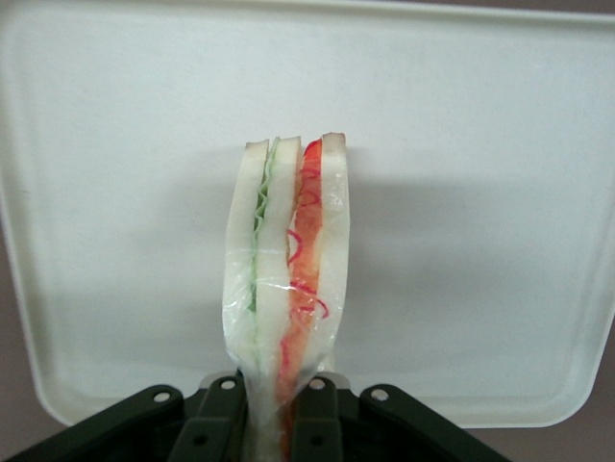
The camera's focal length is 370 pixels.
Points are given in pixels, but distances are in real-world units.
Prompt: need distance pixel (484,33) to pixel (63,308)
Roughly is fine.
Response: 30 centimeters

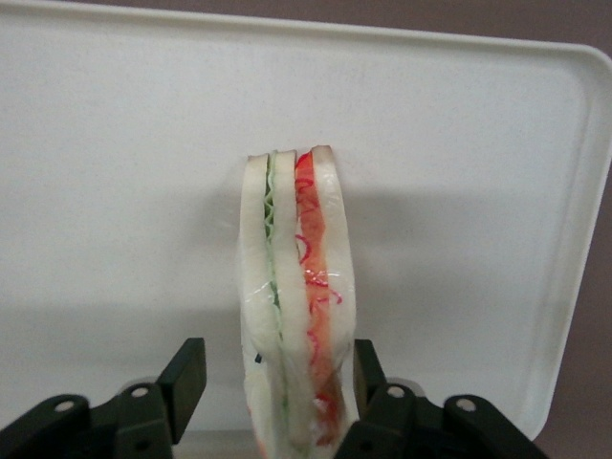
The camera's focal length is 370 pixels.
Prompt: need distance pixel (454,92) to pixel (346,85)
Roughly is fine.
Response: 6 centimeters

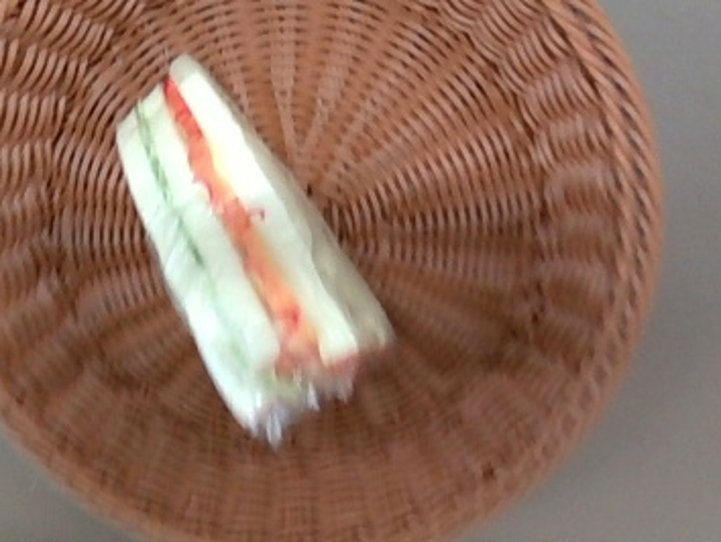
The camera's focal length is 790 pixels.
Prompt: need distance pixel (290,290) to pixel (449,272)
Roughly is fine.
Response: 11 centimeters

